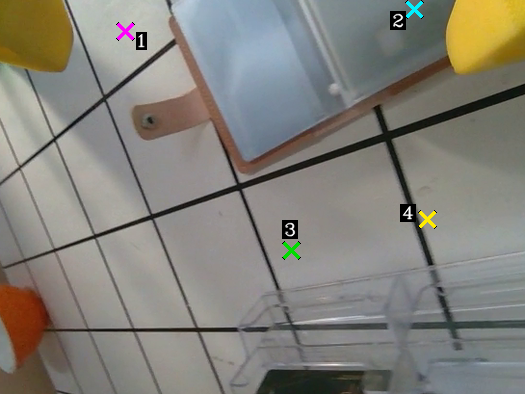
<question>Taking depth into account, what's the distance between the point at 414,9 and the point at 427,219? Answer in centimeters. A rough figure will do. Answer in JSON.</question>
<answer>{"answer_cm": 9}</answer>
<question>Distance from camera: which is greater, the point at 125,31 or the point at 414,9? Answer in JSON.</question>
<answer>{"answer": "point at 125,31"}</answer>
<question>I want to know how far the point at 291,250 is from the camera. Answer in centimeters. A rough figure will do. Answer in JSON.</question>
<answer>{"answer_cm": 23}</answer>
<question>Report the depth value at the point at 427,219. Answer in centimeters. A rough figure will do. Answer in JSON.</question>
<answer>{"answer_cm": 18}</answer>
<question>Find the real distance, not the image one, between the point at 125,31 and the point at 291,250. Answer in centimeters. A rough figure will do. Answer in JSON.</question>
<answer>{"answer_cm": 19}</answer>
